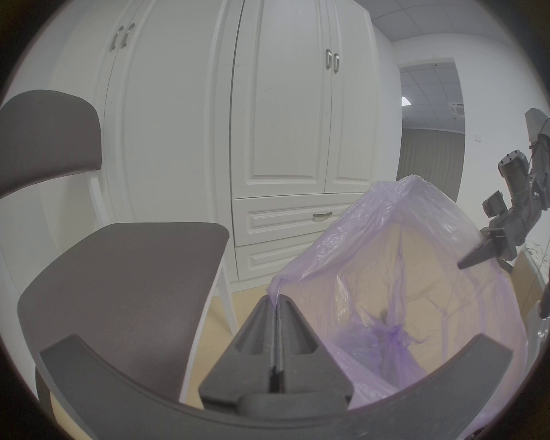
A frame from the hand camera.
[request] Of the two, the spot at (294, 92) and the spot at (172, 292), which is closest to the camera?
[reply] The spot at (172, 292) is closer to the camera.
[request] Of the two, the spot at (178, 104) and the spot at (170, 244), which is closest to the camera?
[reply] The spot at (170, 244) is closer to the camera.
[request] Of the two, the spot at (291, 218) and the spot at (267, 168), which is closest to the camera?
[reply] The spot at (267, 168) is closer to the camera.
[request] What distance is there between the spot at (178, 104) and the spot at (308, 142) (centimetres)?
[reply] Just about 45.6 cm.
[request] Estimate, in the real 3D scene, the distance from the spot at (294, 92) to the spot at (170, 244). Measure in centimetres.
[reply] Somewhere around 58.6 cm.
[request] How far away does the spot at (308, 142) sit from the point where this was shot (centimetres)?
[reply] Depth: 51.8 cm.
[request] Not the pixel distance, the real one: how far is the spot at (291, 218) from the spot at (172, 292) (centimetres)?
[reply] I get 51.6 cm.
